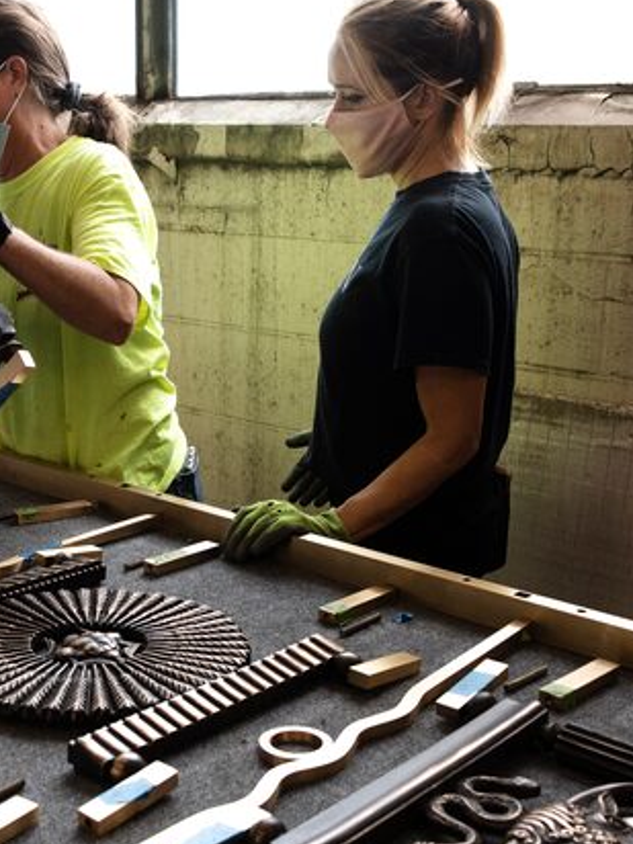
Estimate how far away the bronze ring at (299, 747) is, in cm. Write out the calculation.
Edge pixels: (258, 756), (332, 737)
Physical size ≈ 7.3 cm
Size in pixels = sqrt((332 - 258)^2 + (756 - 737)^2) = 76 px
Focal length ≈ 1200 px
Distance = focal length * physical size / size in pixels = 1200 * 7.3 / 76 = 115.3 cm
